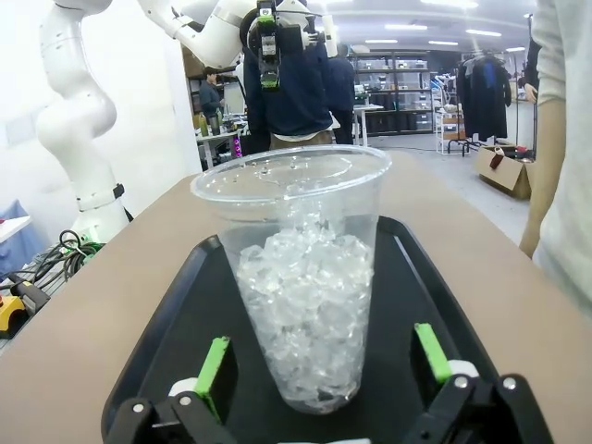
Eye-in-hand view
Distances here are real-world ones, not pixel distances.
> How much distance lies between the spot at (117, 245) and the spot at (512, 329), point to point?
53 centimetres or so.
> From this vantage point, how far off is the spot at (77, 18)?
54 centimetres or so.
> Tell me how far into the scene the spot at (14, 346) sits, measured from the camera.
26 centimetres.
